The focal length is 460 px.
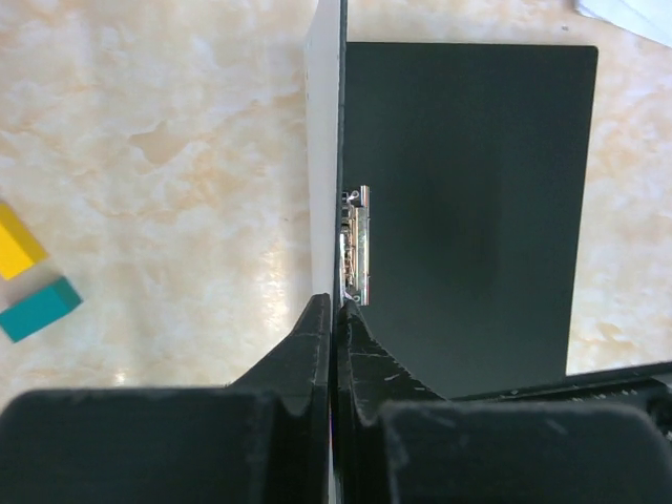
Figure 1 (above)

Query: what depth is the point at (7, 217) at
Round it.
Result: Approximately 33 centimeters.
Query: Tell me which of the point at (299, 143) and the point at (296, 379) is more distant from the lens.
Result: The point at (299, 143).
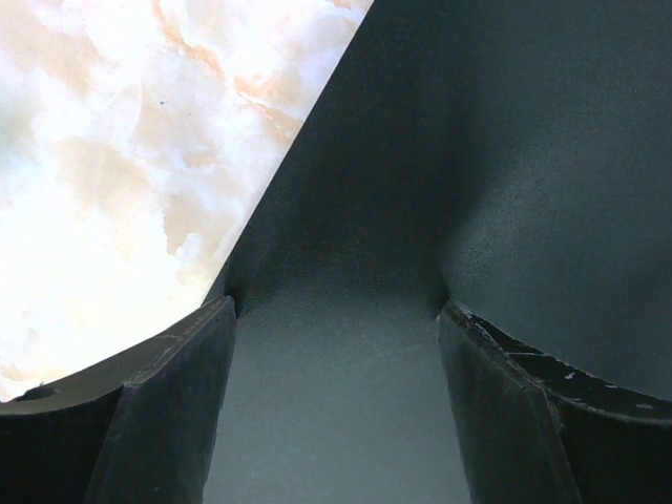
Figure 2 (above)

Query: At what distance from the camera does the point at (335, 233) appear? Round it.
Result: Approximately 14 centimeters.
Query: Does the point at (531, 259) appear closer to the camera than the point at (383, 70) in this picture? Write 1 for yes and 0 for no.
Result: 0
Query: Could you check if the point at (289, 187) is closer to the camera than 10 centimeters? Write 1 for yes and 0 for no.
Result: 0
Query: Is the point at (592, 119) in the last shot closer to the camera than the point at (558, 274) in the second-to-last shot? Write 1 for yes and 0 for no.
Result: 1
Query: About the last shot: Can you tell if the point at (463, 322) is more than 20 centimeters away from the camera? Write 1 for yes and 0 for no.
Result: 0
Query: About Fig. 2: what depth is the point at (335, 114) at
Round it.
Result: Approximately 13 centimeters.
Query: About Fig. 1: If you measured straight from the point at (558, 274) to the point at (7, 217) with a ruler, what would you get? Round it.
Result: Approximately 46 centimeters.
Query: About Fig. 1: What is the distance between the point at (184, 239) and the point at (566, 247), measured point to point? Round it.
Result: Approximately 34 centimeters.
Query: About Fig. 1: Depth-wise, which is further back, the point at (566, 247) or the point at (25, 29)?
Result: The point at (566, 247).
